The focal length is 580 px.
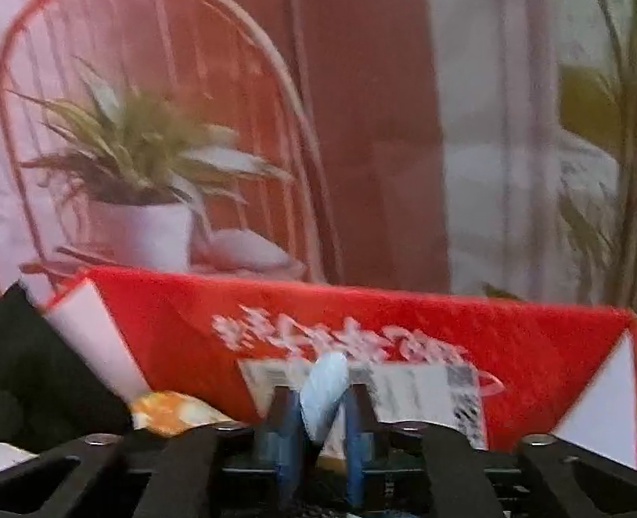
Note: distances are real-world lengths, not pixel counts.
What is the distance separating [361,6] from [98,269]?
0.275 meters

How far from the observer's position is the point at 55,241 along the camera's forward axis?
70.0 centimetres

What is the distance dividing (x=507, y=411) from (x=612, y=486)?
20.4cm

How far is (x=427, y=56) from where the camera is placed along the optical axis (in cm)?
42.6

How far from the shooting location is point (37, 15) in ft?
1.753

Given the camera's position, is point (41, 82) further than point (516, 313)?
Yes

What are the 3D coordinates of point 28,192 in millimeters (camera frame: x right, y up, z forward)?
(-366, 84, 673)

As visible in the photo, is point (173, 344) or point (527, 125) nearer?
point (173, 344)

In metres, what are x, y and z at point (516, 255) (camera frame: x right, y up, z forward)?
(0.170, 0.003, 0.484)

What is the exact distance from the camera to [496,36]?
1.306 feet

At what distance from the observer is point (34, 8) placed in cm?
53.1

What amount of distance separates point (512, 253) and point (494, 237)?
2.1 cm

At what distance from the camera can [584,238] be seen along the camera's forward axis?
45.1cm

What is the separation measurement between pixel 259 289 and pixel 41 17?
0.450 meters

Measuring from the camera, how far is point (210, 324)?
0.316 meters

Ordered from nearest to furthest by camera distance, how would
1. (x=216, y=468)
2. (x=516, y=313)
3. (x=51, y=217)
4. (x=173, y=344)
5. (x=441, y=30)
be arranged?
(x=216, y=468) → (x=516, y=313) → (x=173, y=344) → (x=441, y=30) → (x=51, y=217)

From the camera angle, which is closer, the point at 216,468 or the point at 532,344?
the point at 216,468

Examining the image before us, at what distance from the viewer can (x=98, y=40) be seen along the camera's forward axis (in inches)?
20.60

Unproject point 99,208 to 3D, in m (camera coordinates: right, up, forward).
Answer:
(-0.251, 0.057, 0.639)

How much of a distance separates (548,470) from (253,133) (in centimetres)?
47.1

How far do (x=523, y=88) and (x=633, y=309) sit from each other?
21.4 centimetres

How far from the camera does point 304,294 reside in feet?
0.922

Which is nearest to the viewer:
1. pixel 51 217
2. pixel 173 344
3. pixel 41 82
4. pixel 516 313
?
pixel 516 313
